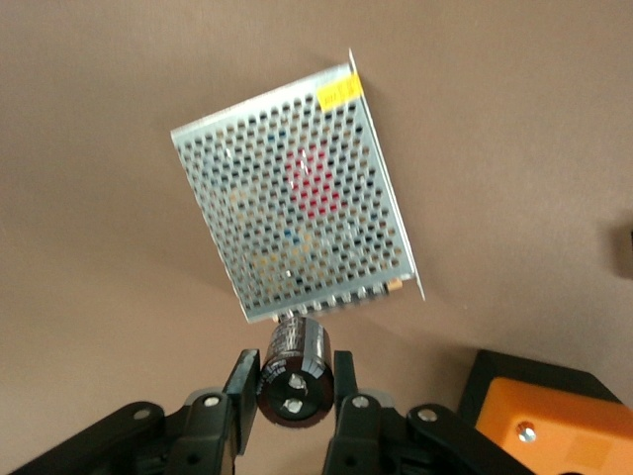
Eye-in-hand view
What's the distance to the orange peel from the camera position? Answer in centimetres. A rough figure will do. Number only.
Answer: not in the image
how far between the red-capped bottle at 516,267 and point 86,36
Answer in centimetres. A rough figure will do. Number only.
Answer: not found
the capacitor further than 35 cm from cam
Answer: no
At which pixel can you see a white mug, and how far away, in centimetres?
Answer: white mug not found
Which of point 209,242 and point 550,69 is at the greater distance from the camera?
Answer: point 209,242
How far does point 440,89 lie from the point of view of this shot? Answer in centimetres. A rough figure will do. Number only.
Answer: 21
